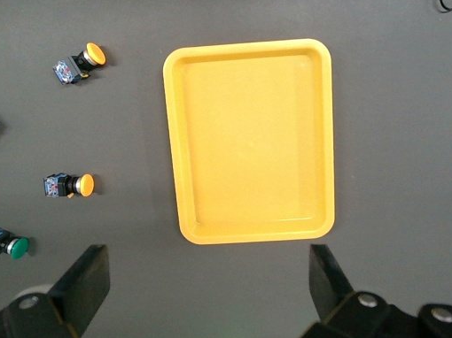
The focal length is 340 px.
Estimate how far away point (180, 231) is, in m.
0.62
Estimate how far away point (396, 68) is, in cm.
56.1
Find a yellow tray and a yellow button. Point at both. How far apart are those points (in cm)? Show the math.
Yellow tray: pixel (251, 103), depth ≈ 57.6 cm
Yellow button: pixel (95, 52), depth ≈ 55.4 cm
Gap across the image ≈ 26.7 cm
Depth gap = 57.6 - 55.4 = 2.2 cm
Distance = sqrt(gap across the image^2 + depth gap^2) = sqrt(26.7^2 + 2.2^2) = 26.8 cm
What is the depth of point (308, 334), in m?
0.09
